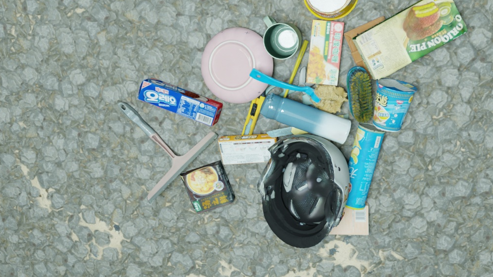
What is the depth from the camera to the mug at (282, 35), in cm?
107.2
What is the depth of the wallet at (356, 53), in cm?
109.3
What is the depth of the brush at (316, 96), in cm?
108.1
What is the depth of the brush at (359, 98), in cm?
109.2
